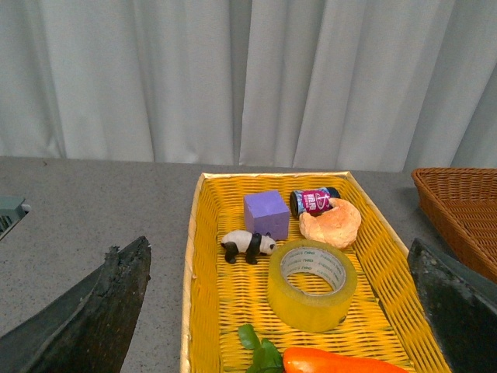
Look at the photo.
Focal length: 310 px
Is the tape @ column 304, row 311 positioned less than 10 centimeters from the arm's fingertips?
no

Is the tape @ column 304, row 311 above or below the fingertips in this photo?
below

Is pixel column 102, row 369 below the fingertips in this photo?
yes

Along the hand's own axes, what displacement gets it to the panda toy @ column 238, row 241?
2.3 centimeters to the left, 21.4 centimeters down and 26.7 centimeters forward

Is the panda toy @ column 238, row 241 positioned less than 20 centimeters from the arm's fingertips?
no

